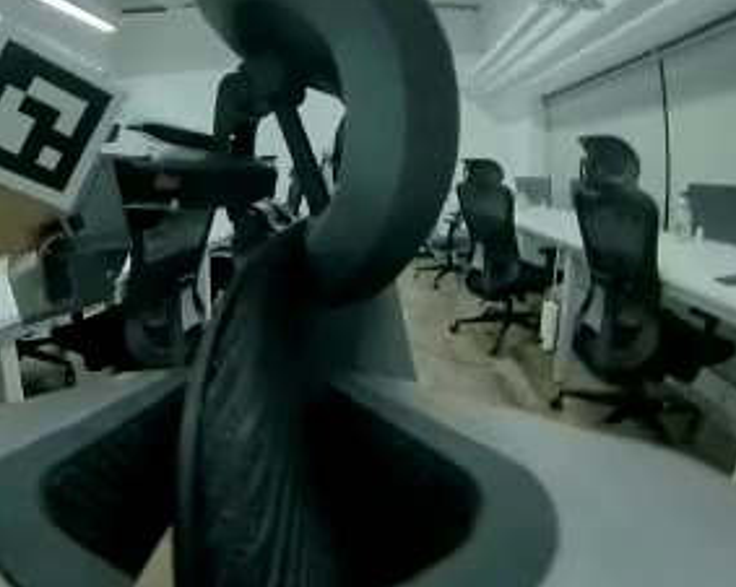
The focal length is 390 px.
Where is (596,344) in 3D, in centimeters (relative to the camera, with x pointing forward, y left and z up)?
(150.2, -86.2, -21.9)

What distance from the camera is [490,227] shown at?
2583mm

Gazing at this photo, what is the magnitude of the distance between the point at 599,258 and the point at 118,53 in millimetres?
5922

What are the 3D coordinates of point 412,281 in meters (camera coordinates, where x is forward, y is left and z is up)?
(4.097, -0.446, 0.113)

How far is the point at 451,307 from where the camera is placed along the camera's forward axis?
3.33 meters

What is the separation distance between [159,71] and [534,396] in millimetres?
5366

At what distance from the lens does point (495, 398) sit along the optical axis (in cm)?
207.2

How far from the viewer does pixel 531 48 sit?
2.69 m

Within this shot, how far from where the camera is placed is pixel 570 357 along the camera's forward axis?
2.06m

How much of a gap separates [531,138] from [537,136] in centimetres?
6.1

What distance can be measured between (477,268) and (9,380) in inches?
102.41

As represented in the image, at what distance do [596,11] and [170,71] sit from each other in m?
4.82

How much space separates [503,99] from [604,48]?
88.08 inches

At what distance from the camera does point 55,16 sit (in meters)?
2.84

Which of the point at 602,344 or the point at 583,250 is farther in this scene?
the point at 583,250

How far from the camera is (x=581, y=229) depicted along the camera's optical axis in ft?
5.27

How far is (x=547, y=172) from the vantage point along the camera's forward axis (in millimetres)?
3841

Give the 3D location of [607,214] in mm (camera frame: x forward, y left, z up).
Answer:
(1378, -876, 239)

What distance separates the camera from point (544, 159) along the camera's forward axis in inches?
150.16
